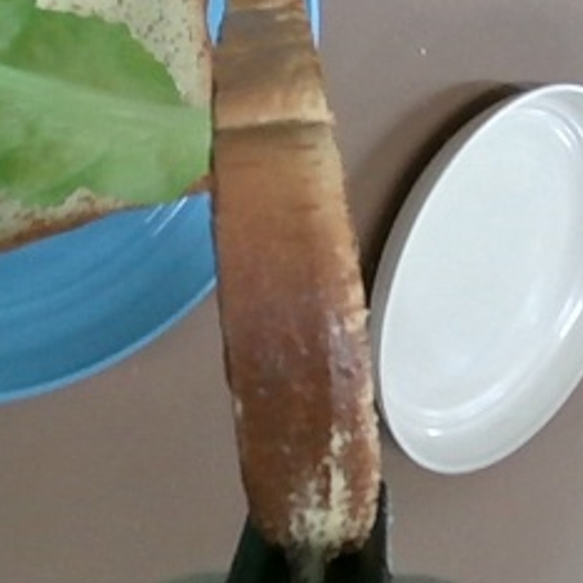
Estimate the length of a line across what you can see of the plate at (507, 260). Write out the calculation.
Actual span ≈ 19.9 cm
Edge pixels: (422, 465), (579, 88)
Span in the image = √((579 − 422)² + (465 − 88)²) = 408 px
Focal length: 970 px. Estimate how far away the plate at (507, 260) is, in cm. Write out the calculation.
Distance from the camera = focal length × actual span ÷ span in the image = 970 × 19.9 ÷ 408 = 47.3 cm
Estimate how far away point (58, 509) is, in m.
0.345
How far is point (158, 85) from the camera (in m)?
0.255
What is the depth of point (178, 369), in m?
0.368
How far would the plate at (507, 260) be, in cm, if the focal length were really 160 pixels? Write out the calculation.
Distance from the camera = focal length × actual span ÷ span in the image = 160 × 19.9 ÷ 408 = 7.8 cm
